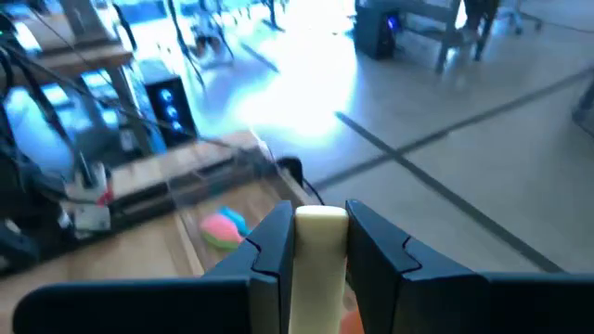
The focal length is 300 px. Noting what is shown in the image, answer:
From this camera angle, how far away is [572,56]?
3.13m

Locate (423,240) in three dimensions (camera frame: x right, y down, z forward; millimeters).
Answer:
(627, 362, 1482)

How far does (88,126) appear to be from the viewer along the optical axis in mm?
2016

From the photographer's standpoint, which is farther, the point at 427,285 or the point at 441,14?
the point at 441,14

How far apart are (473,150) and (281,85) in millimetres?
1718

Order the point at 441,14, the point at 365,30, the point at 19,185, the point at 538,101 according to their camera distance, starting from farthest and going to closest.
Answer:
1. the point at 365,30
2. the point at 441,14
3. the point at 538,101
4. the point at 19,185

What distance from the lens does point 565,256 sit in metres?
1.38

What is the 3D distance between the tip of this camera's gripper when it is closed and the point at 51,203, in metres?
0.49

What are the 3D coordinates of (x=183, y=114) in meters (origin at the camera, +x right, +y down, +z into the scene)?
(-0.799, -0.371, 2.155)

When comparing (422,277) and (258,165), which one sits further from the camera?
(258,165)

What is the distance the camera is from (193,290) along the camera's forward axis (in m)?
0.04

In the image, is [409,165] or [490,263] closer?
[490,263]

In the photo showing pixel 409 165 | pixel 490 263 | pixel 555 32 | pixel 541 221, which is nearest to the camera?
pixel 490 263

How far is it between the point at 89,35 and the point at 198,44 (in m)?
2.30

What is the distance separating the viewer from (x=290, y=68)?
10.570 feet

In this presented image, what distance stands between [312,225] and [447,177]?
6.393 ft

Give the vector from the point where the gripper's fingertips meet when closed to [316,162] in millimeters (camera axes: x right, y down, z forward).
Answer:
(127, -45, 1867)

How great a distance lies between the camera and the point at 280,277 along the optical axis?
66 millimetres

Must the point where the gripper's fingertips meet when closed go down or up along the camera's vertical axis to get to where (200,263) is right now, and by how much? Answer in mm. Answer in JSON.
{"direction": "down", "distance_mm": 129}

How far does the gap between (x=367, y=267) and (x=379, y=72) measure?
3233mm

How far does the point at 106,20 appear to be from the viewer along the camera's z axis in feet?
4.03

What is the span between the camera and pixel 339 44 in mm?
3739

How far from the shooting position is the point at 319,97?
8.775 feet

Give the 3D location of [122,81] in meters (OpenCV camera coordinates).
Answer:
(-0.729, -0.360, 1.265)

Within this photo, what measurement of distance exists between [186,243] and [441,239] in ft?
4.44

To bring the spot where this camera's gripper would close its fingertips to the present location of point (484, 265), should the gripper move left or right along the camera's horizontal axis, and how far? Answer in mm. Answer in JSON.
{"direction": "right", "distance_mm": 842}

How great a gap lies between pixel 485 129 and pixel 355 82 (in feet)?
3.94
